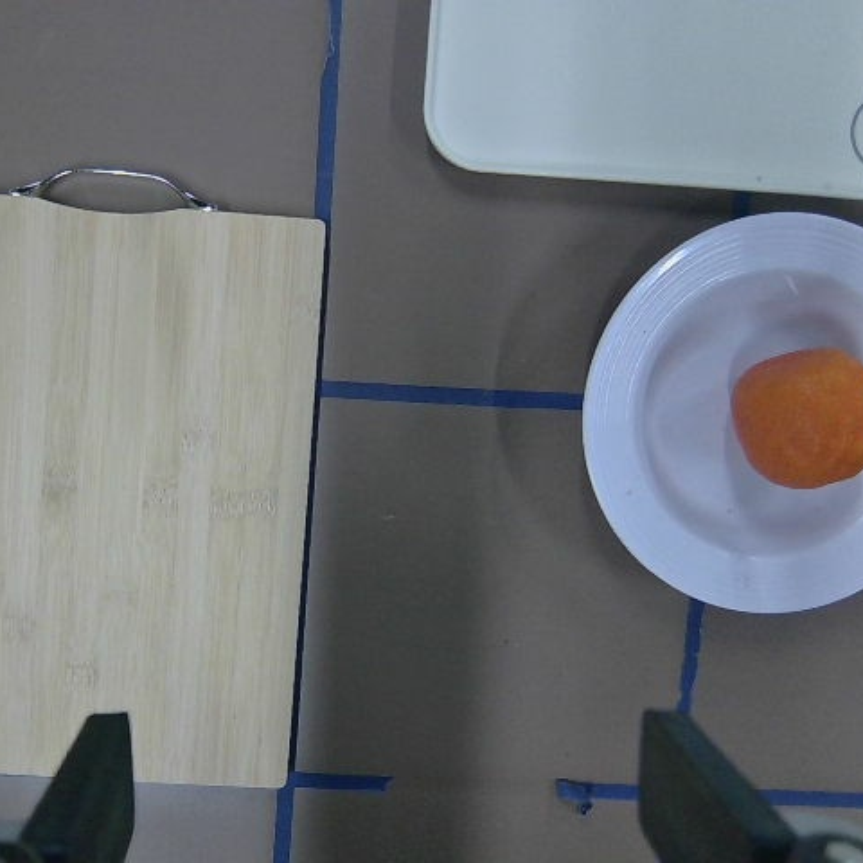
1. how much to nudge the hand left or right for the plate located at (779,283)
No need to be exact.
Right by 25cm.
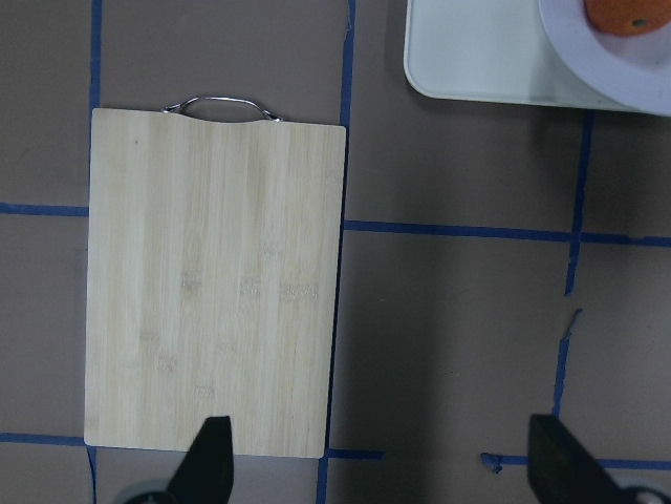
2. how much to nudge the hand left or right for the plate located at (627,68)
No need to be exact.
Right by 24cm.
